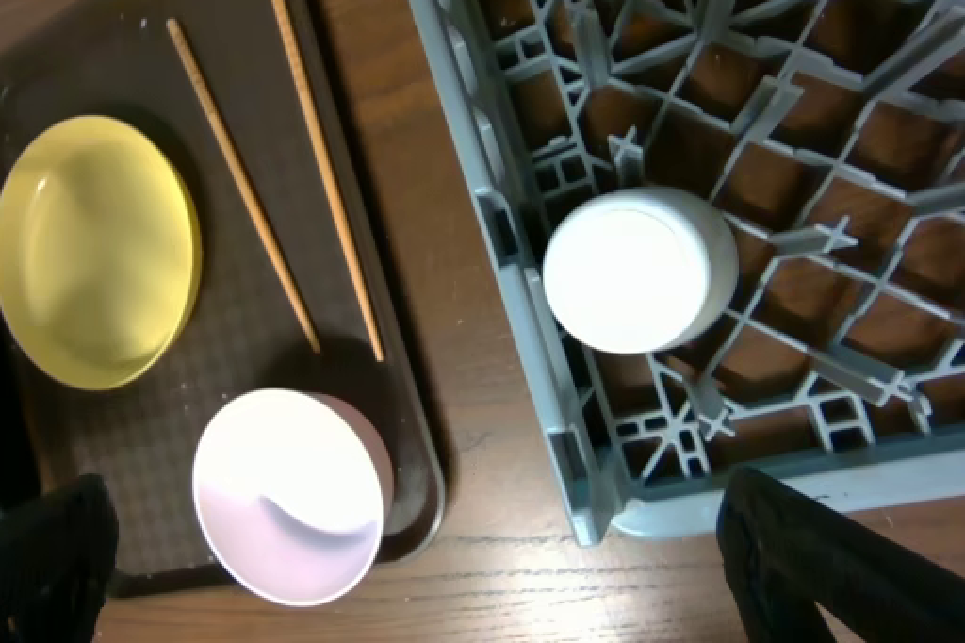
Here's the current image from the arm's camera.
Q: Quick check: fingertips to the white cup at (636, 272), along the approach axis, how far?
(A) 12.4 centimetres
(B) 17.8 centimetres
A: (A)
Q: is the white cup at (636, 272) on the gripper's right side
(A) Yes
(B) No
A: (A)
